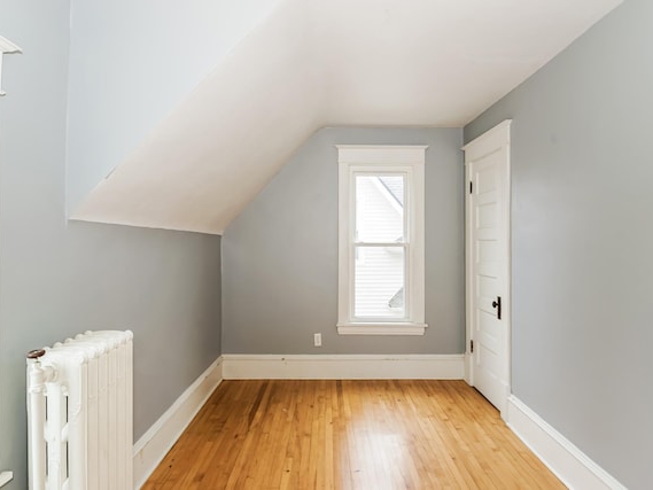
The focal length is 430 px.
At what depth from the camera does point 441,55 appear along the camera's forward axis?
2.61 m

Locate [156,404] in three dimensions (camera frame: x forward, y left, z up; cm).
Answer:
(267, 105, -99)

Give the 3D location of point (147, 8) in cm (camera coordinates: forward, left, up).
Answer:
(182, 76, 100)

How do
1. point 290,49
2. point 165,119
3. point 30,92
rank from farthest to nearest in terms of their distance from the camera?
point 290,49, point 165,119, point 30,92

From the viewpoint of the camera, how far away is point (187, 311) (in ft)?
10.8

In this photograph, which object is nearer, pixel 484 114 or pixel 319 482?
pixel 319 482

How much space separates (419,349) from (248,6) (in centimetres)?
349

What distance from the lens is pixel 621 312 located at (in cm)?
205

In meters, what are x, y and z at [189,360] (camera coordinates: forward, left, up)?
(3.32, 1.05, -0.89)

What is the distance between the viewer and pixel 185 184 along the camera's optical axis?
8.30 ft

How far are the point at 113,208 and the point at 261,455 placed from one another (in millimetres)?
1771

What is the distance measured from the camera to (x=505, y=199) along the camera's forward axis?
3.29m

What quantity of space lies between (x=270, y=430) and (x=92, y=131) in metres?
2.30

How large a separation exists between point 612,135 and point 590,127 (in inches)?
7.5

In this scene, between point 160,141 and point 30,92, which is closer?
point 30,92

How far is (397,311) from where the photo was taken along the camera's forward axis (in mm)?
4386

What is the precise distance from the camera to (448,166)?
4.32 metres

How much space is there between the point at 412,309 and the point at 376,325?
39cm

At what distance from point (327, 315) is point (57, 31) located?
10.6ft

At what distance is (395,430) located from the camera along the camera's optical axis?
312cm

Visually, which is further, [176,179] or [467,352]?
[467,352]

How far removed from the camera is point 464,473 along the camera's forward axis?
8.35 ft

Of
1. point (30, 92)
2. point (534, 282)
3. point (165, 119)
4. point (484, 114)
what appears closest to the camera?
point (30, 92)
